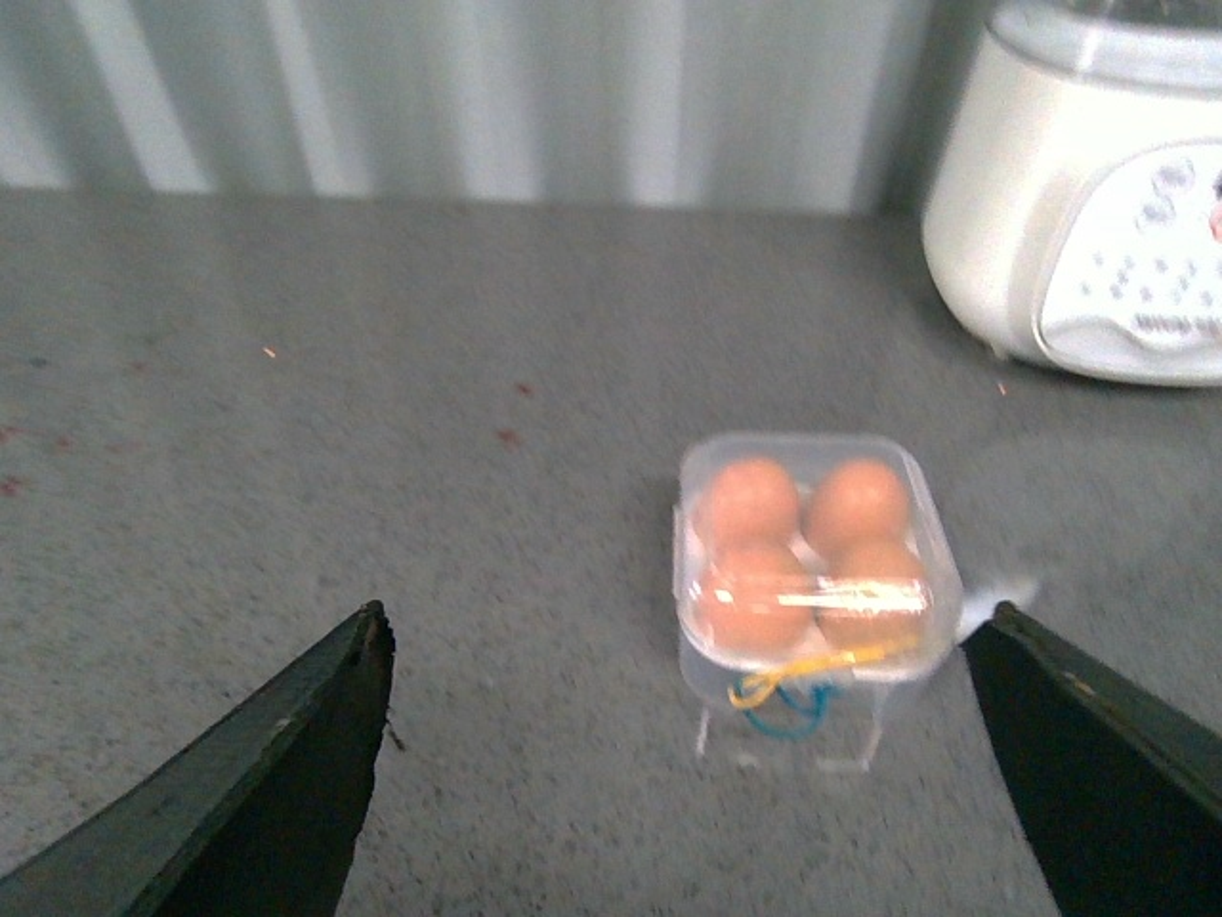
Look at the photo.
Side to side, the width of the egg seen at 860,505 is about 40 millimeters.
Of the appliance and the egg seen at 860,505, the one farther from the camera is the appliance.
